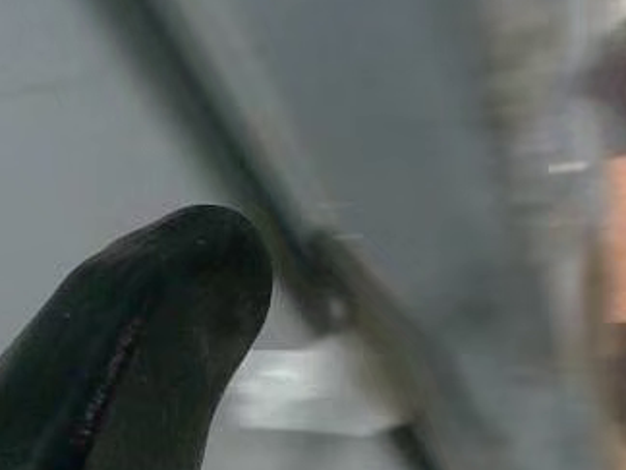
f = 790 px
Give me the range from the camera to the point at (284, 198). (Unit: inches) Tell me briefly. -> The depth of the point at (284, 198) is 4 inches.
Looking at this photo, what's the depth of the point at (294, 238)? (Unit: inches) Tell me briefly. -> Along the camera's viewing axis, the point at (294, 238) is 4 inches out.
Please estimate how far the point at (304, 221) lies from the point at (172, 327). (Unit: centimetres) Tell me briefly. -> The Euclidean distance from the point at (304, 221) to the point at (172, 327) measures 4 centimetres.
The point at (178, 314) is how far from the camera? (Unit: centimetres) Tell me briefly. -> In camera coordinates, the point at (178, 314) has a depth of 8 centimetres.
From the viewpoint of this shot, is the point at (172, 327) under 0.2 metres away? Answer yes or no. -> yes
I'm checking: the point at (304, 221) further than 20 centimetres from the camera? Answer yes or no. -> no
